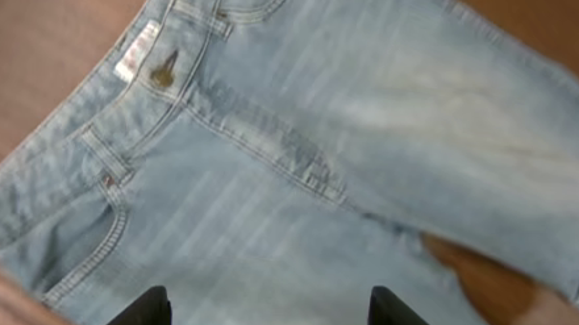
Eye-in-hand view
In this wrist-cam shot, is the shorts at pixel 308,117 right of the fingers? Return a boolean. True
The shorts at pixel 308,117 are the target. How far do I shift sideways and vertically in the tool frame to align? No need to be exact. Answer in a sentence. In the gripper's frame, pointing the fingers straight at the shorts at pixel 308,117 calls for a shift of 3 cm right and 6 cm down.
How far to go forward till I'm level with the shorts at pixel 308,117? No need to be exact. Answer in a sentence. For the fingertips to be even with the shorts at pixel 308,117, the arm must advance 29 cm.
